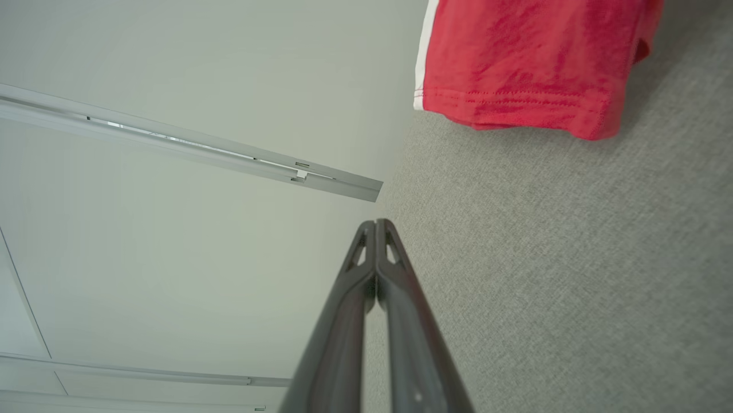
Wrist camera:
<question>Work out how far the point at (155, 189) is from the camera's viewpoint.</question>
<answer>0.696 meters.</answer>
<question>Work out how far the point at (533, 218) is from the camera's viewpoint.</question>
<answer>0.164 meters.</answer>
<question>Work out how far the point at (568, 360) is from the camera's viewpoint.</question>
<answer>0.131 meters.</answer>
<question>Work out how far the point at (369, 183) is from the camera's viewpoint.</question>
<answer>0.787 meters.</answer>
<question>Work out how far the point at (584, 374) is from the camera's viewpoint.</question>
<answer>0.124 meters.</answer>
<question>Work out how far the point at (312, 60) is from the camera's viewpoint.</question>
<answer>0.602 meters.</answer>
